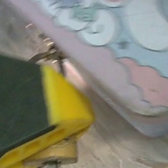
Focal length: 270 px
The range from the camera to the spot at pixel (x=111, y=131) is 193 mm.
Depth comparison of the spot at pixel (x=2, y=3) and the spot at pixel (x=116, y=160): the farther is the spot at pixel (x=2, y=3).
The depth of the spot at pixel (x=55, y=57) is 225 mm.
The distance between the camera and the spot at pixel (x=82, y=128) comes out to 150 mm.
